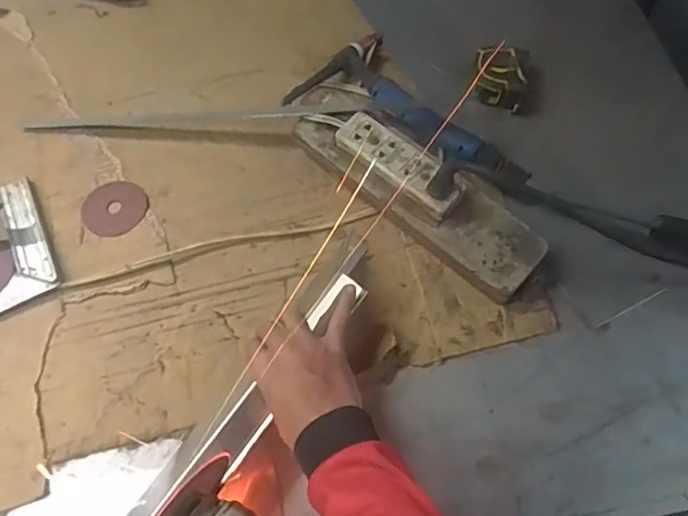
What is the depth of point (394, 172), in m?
0.577
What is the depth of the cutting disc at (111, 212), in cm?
63.9
